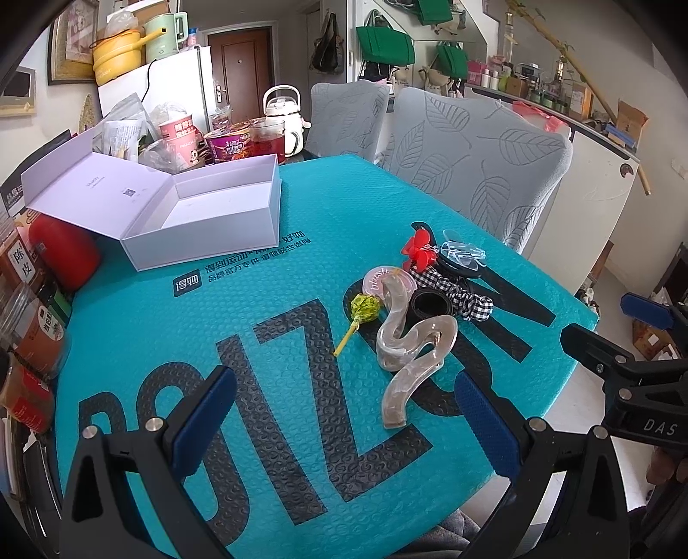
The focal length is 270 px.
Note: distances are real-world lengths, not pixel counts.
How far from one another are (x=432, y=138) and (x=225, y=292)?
53.8 centimetres

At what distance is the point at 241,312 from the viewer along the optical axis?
0.249 m

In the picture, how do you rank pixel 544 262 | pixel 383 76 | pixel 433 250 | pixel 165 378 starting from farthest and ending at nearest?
pixel 383 76, pixel 544 262, pixel 433 250, pixel 165 378

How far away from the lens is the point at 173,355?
21.1cm

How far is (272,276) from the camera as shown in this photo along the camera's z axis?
28.4 cm

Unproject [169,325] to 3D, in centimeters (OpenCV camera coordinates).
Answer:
(-18.4, 3.7, 23.6)

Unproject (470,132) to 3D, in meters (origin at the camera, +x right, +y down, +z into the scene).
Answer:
(0.277, -0.343, 0.448)

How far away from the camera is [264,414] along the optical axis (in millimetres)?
179

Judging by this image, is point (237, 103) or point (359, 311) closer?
point (359, 311)

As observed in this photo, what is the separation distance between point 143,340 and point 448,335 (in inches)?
11.63

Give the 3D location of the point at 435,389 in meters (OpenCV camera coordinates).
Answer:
(0.075, 0.079, 0.193)

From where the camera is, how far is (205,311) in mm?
251

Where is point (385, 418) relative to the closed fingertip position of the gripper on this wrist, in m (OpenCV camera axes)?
(0.028, 0.049, 0.027)

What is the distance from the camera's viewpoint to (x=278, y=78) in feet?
8.972

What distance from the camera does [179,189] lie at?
425 mm

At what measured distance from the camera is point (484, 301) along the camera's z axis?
0.215 metres

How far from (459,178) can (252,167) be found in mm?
419

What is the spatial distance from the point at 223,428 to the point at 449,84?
9.095 ft

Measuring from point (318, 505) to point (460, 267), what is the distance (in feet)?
0.834

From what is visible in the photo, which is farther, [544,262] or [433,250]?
[544,262]

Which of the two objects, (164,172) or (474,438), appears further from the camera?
(164,172)

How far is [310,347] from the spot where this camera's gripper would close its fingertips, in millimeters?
97

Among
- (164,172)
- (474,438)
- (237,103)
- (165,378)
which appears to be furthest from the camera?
(237,103)

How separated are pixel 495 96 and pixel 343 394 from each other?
5.751ft

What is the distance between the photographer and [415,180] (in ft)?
1.836

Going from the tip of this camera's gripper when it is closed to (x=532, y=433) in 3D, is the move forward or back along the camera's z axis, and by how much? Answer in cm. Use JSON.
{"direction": "back", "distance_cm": 7.4}

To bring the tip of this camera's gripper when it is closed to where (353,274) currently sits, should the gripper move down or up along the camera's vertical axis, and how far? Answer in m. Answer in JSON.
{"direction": "up", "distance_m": 0.052}
